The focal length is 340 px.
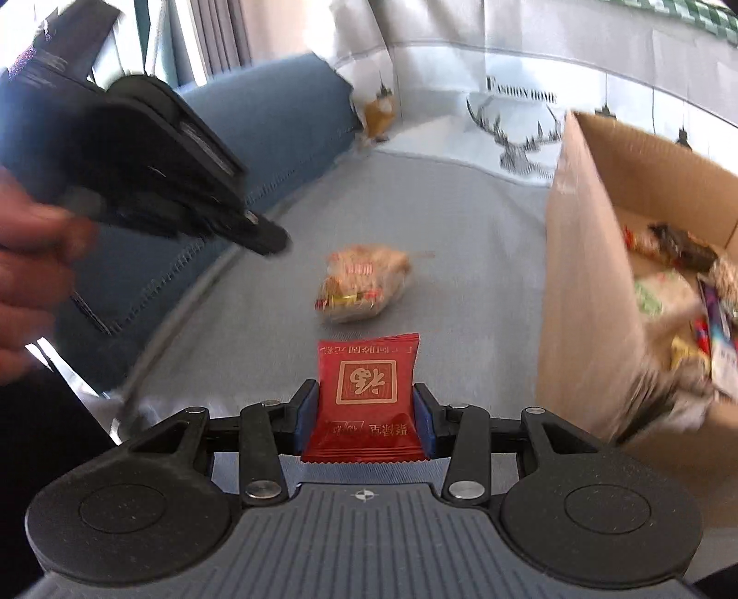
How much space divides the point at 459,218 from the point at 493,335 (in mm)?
162

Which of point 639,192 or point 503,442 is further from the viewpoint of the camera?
point 639,192

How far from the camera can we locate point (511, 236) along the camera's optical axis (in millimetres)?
342

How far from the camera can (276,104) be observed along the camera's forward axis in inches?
14.05

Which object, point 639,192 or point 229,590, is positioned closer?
point 229,590

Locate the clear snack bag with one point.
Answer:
[362, 284]

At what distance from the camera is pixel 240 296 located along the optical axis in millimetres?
315

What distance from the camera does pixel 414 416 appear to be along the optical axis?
11.7 cm

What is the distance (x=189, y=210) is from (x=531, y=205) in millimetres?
379

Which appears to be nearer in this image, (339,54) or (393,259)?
(393,259)

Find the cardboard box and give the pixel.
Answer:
[584, 286]

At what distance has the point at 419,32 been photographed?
1.479 ft

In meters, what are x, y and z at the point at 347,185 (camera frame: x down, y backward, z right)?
(-0.166, -0.441, -0.023)

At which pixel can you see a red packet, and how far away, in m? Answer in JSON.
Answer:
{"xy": [368, 399], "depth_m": 0.122}

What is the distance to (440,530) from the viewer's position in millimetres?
47

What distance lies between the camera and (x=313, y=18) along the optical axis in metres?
0.472

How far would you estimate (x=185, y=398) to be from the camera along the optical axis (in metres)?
0.242

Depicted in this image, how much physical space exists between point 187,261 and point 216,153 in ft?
0.642

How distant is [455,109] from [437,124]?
1.70 inches

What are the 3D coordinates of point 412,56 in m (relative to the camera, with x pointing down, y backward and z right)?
(-0.440, -0.480, 0.083)
